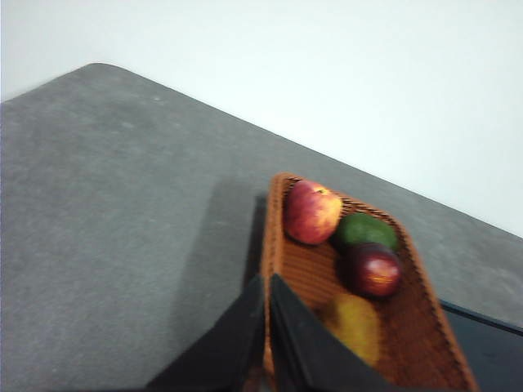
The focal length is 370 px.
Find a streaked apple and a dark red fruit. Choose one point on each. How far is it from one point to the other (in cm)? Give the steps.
Streaked apple: at (312, 212), depth ~ 42.3 cm
Dark red fruit: at (375, 272), depth ~ 39.4 cm
Difference in the image plane ~ 8.8 cm
Depth difference = 42.3 - 39.4 = 2.9 cm
Distance = sqrt(difference in the image plane**2 + depth difference**2) = sqrt(8.8**2 + 2.9**2) = 9.3 cm
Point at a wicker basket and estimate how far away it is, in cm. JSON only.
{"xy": [274, 246], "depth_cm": 35.0}
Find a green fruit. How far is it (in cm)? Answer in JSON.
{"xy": [368, 231], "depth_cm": 45.3}
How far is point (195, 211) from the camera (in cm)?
43.7
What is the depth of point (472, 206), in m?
0.861
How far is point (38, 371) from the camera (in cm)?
23.6
